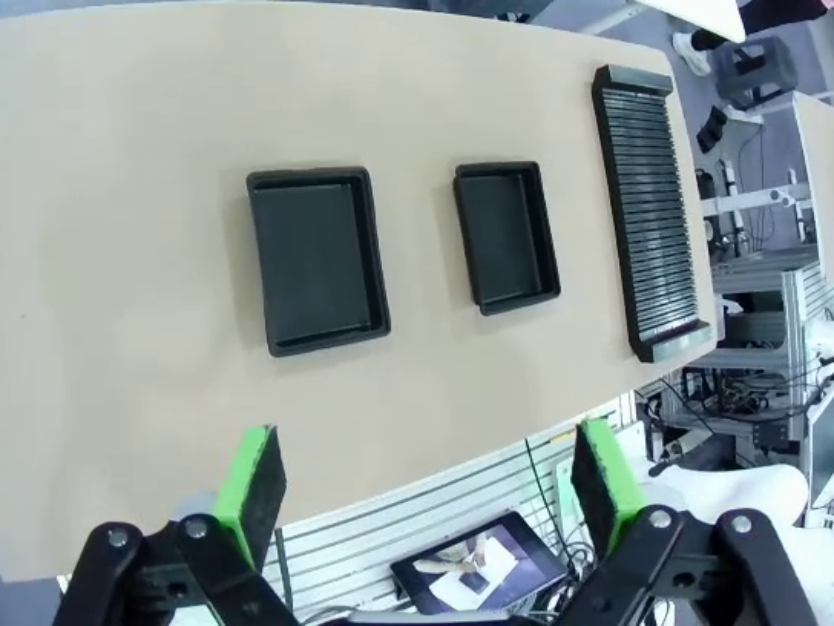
the black tray at (313, 215) actual length ... 187 mm
width of the black tray at (313, 215) in scene ... 128 mm
the black tray at (313, 215)–the long black ribbed rack at (664, 322) distance ... 602 mm
farthest of the long black ribbed rack and the black tray at (313, 215) ... the long black ribbed rack
